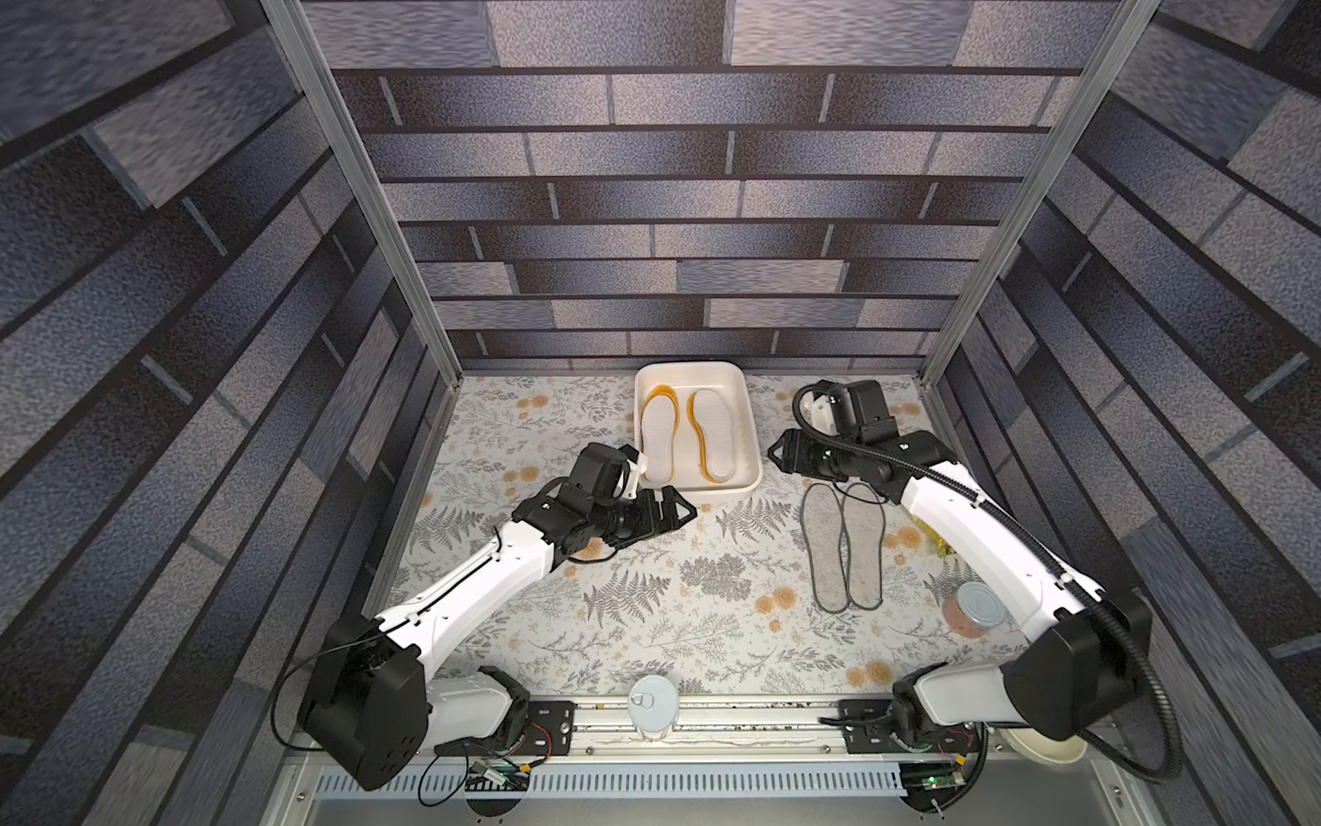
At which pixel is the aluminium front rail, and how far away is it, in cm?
(758, 725), 77.3 cm
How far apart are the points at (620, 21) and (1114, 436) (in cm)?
96.5
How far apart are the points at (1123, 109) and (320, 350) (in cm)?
128.7
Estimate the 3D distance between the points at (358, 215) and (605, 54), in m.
0.521
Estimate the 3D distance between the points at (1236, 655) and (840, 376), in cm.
79.4
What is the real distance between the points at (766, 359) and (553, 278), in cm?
55.4
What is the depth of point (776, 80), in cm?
80.4
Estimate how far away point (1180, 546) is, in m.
0.658
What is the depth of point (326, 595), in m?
0.815
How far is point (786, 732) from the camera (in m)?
0.764
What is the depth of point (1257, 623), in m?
0.573
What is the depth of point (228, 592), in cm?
63.4
